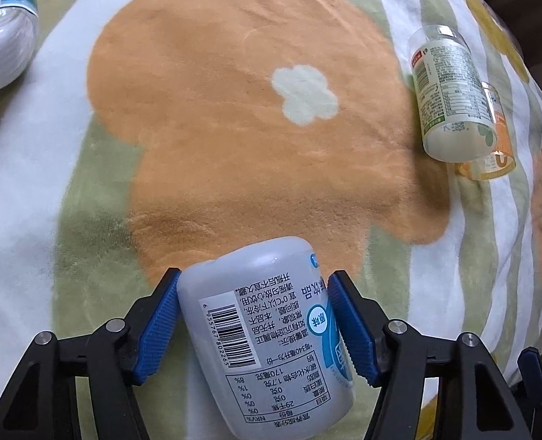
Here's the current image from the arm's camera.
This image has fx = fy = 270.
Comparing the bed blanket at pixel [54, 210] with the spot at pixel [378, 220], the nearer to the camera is the bed blanket at pixel [54, 210].
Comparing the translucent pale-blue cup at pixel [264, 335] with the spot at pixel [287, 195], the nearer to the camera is the translucent pale-blue cup at pixel [264, 335].
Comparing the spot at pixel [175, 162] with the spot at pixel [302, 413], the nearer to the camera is the spot at pixel [302, 413].
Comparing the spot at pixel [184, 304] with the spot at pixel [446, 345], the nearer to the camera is the spot at pixel [446, 345].
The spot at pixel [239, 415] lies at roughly 3.6 inches from the camera.
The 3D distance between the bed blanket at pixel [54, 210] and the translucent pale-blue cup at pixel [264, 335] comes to 5.0 inches.
